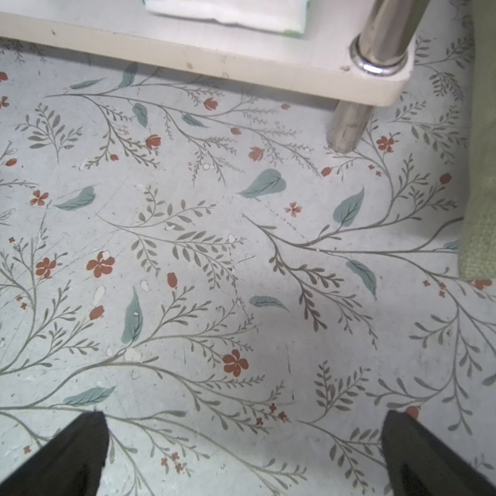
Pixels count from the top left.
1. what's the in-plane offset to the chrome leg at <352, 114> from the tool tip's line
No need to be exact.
Right by 68 mm, then up by 81 mm
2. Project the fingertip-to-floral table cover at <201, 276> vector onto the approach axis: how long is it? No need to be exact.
108 mm
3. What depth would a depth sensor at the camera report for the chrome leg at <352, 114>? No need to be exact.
190 mm
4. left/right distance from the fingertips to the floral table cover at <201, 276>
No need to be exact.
Left by 29 mm
